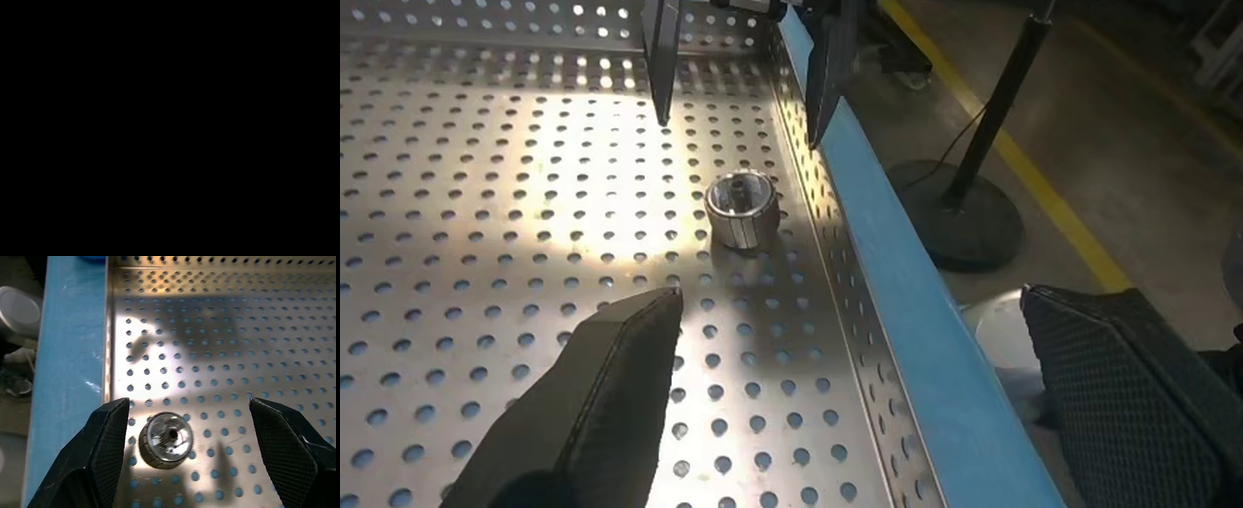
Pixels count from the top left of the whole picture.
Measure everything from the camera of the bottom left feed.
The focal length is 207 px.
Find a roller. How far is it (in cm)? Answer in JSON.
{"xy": [165, 439], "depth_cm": 13.0}
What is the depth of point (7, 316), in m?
0.314
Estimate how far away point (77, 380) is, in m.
0.167
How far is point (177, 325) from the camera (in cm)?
20.0
